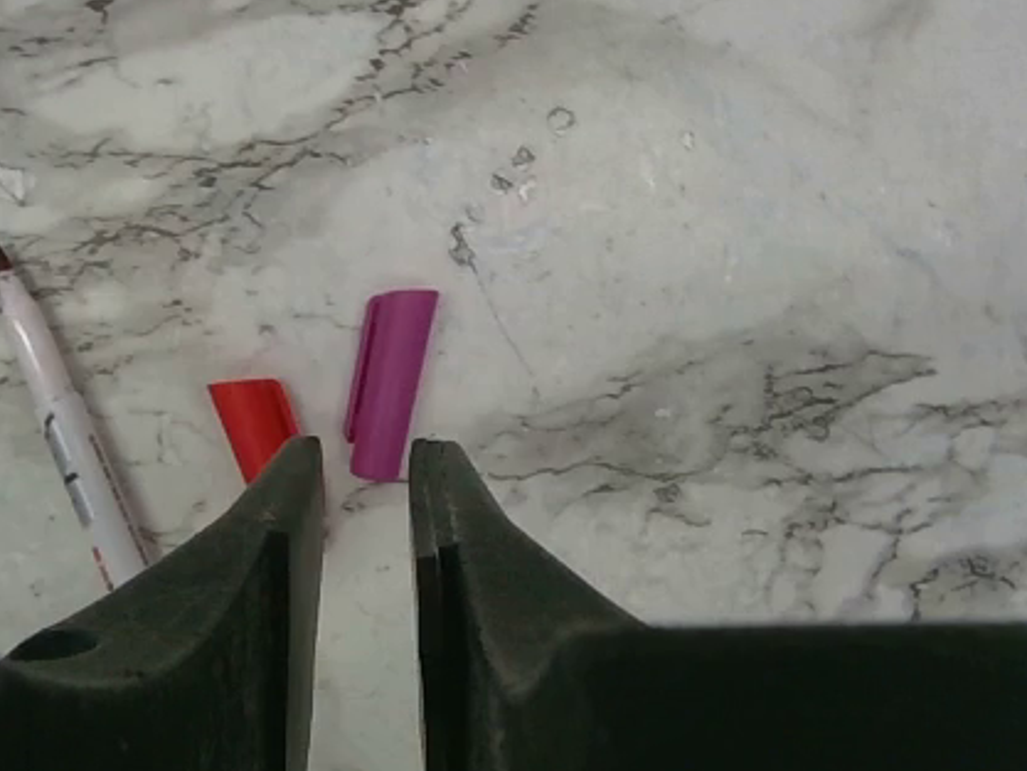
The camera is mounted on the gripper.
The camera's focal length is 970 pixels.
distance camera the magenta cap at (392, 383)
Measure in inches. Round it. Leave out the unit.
8
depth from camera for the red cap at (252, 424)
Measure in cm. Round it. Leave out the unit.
20
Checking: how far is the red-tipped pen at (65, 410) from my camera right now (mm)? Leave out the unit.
203
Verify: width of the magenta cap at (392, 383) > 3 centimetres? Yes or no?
no
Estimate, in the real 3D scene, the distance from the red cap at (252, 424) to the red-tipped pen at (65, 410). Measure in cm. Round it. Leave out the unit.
4
